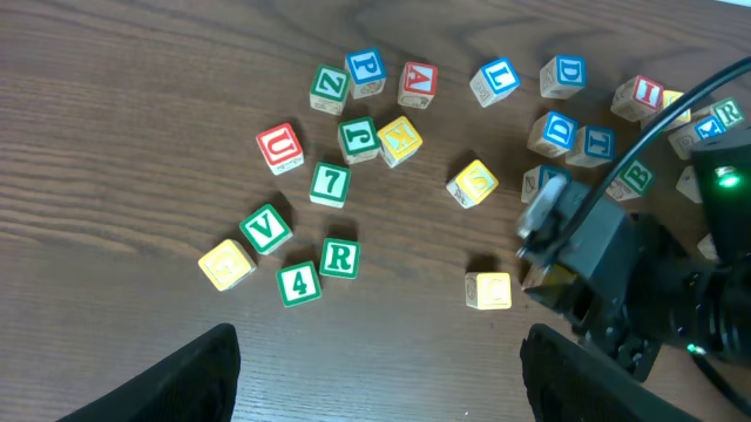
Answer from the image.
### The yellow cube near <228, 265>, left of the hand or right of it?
left

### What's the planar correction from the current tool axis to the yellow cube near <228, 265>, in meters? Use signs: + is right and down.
(-0.117, 0.097)

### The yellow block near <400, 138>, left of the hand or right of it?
right

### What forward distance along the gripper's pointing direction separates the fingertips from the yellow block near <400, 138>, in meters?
0.255

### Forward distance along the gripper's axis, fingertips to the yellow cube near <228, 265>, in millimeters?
178

